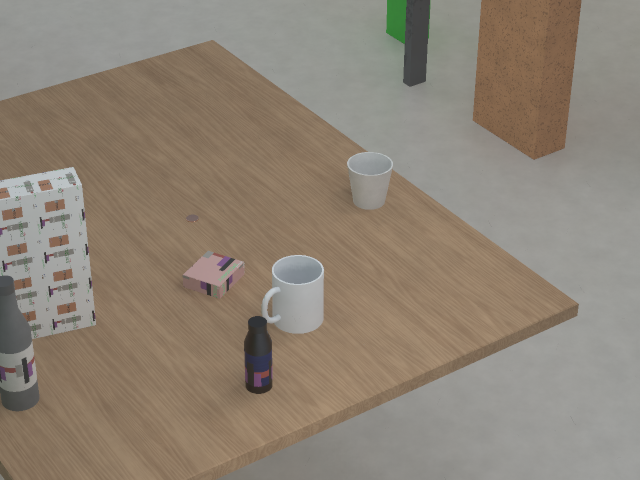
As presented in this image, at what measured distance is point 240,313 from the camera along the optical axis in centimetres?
250.9

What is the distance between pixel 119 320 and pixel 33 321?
0.489 feet

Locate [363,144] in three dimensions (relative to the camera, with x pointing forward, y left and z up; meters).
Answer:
(4.370, -0.131, 0.287)

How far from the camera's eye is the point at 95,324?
247.8 centimetres

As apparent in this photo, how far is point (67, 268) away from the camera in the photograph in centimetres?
239.6

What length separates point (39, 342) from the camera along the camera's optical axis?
2440mm

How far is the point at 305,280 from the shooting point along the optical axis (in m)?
2.502

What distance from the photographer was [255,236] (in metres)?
2.707

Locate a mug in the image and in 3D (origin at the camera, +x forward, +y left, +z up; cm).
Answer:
[296,294], at (241.7, 3.9, -9.1)

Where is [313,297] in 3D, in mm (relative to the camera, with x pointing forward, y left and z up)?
(2432, 11, -96)

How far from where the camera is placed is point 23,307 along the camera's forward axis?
2.405m

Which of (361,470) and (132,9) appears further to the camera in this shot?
(132,9)

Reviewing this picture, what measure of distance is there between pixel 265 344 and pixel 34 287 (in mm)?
408

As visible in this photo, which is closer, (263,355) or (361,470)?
(263,355)

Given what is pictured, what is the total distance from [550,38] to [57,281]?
2.095m

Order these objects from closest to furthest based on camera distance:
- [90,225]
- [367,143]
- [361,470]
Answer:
[90,225] < [361,470] < [367,143]

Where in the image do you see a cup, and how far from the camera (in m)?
[369, 179], 2.734 m

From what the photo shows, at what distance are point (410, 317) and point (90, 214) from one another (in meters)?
0.673

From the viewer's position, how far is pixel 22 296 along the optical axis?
94.22 inches
